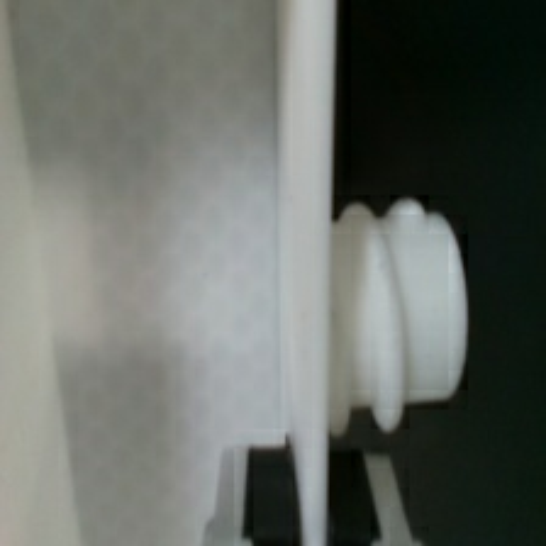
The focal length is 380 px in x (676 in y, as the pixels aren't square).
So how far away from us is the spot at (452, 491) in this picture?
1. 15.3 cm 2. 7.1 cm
1
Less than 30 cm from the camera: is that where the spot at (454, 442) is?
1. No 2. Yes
2
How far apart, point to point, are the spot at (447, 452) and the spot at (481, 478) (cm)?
1.7 cm
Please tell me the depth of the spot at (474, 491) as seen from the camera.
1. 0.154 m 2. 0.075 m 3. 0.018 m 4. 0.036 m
1
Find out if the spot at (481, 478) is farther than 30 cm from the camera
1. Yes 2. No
2
